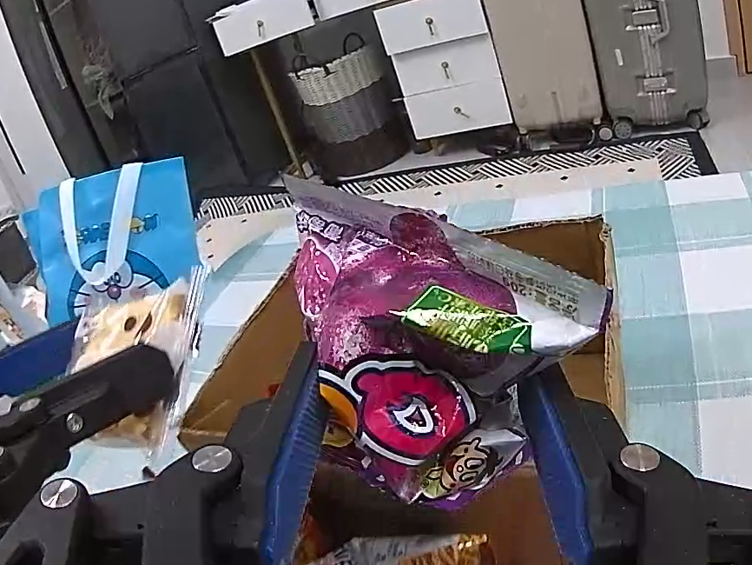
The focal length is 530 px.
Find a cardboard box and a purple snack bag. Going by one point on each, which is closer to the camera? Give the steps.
Cardboard box: pixel (511, 514), depth ≈ 15.9 cm
Purple snack bag: pixel (425, 317), depth ≈ 10.4 cm
Comparison: 10.4 < 15.9
Closer to the camera: purple snack bag
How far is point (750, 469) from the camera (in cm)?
20.4
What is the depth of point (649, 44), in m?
1.652
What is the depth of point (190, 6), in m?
2.046
